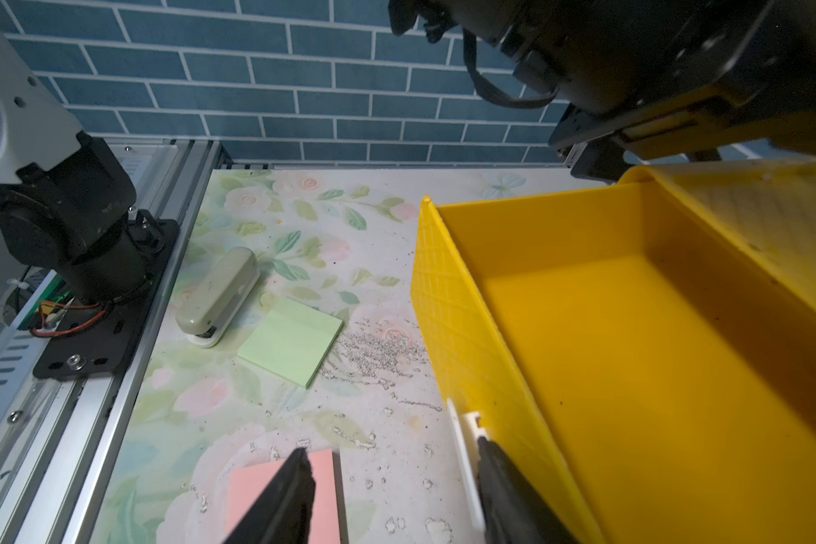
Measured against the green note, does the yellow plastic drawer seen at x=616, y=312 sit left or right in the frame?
right
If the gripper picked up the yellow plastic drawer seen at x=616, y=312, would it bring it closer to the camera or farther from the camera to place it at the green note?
farther
